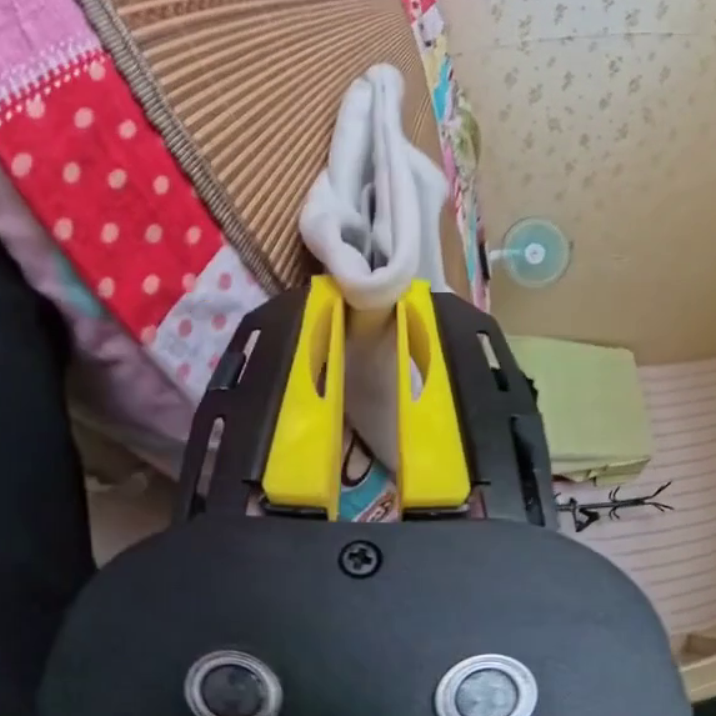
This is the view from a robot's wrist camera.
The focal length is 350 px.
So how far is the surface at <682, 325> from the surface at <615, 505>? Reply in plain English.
The estimated distance from the surface at <615, 505> to the surface at <682, 325> is 128.1 centimeters.
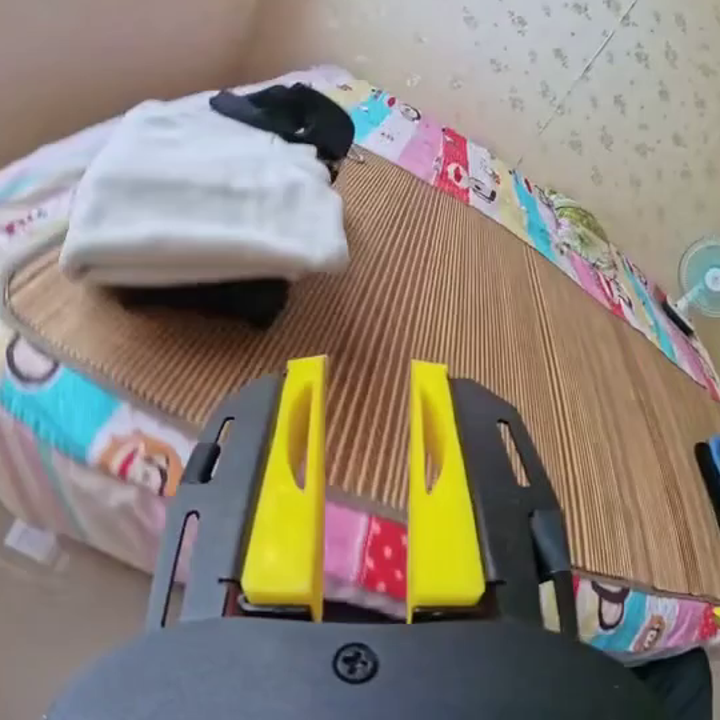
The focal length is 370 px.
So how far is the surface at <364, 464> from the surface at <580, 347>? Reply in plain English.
The estimated distance from the surface at <580, 347> to the surface at <364, 464> is 56.0 centimeters.
